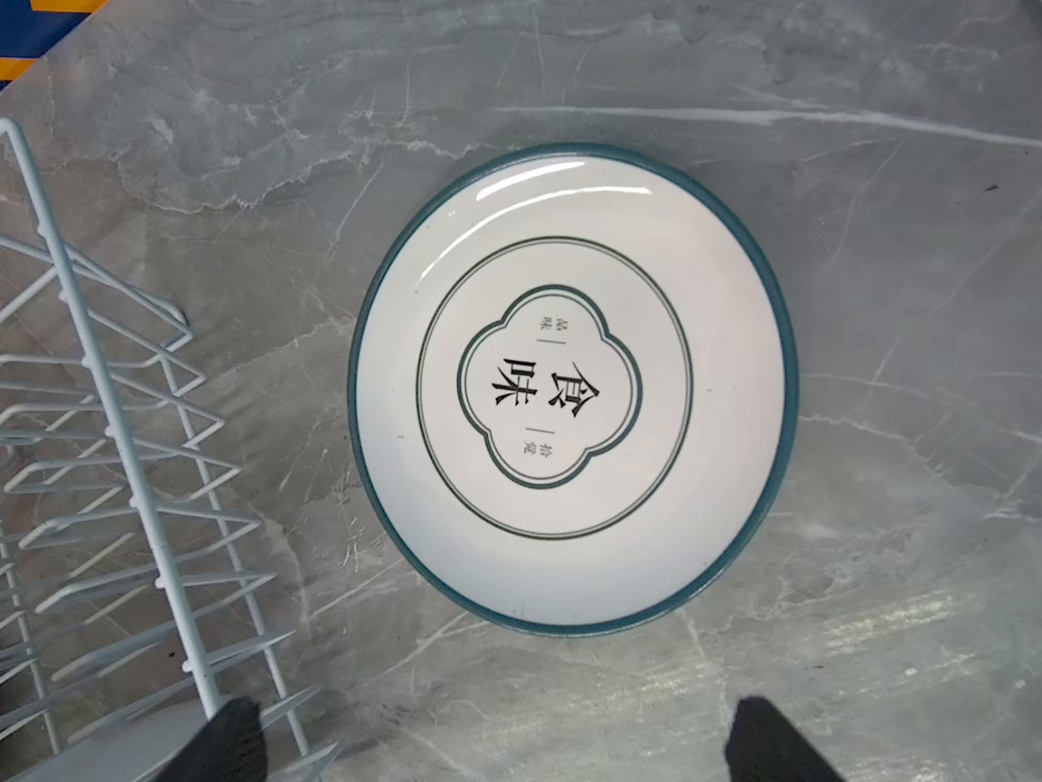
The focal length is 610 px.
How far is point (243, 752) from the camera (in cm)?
8.3
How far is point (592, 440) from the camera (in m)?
0.243
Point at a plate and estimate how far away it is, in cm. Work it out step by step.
Pixel: (570, 372)
Edges: (348, 389), (796, 389)
Apparent size = 796 − 348 = 448 px
Physical size ≈ 17.8 cm
Distance from the camera = focal length × physical size / apparent size = 610 × 17.8 / 448 = 24.2 cm
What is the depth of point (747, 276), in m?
0.218
